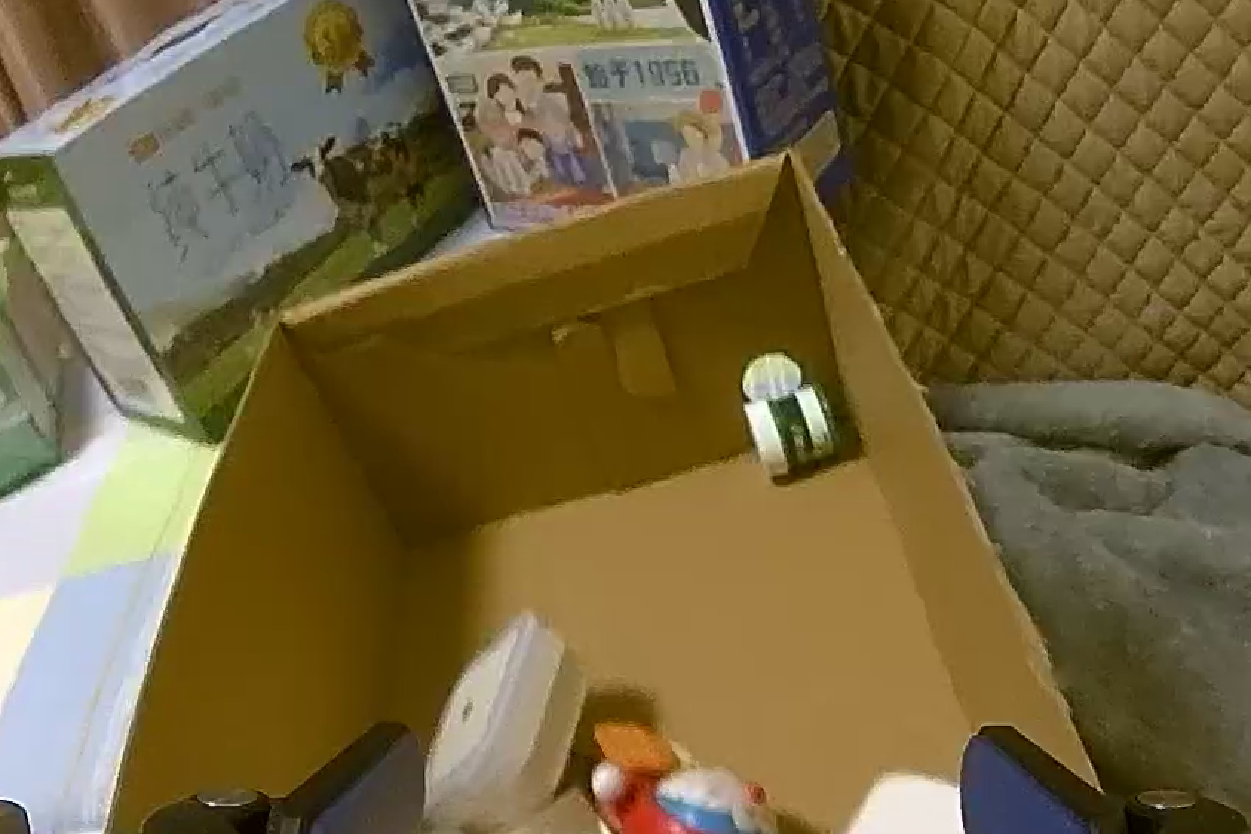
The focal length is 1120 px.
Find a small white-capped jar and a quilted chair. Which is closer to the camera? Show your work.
Small white-capped jar: pixel (791, 417), depth ≈ 44.7 cm
Quilted chair: pixel (1069, 88), depth ≈ 66.5 cm
Depths: 44.7 < 66.5
Closer to the camera: small white-capped jar
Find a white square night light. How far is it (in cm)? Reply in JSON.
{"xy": [503, 735], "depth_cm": 33.0}
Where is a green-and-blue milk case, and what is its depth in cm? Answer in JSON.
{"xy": [221, 180], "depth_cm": 57.6}
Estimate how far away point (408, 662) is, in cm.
43.5
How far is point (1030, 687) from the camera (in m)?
0.212
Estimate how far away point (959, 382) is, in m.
0.774
